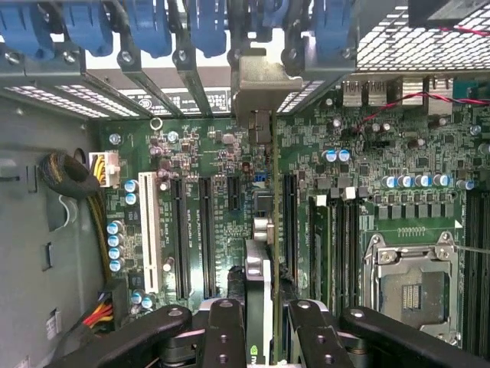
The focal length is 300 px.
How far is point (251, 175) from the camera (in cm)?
22.3
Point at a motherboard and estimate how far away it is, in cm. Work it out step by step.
Location: (377, 234)
Edges: (106, 198), (484, 228)
Size in pixels = √((484 - 106)² + (228 - 198)²) = 379 px
Physical size ≈ 28.9 cm
Depth = focal length × physical size / size in pixels = 300 × 28.9 / 379 = 22.9 cm
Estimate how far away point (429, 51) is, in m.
0.155
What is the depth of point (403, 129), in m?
0.226
